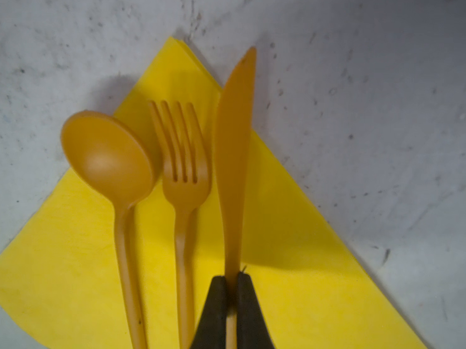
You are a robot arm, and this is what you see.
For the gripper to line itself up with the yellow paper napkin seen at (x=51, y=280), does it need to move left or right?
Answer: Left
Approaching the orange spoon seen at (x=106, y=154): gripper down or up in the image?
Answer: Up
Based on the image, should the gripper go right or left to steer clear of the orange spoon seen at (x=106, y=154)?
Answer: Right
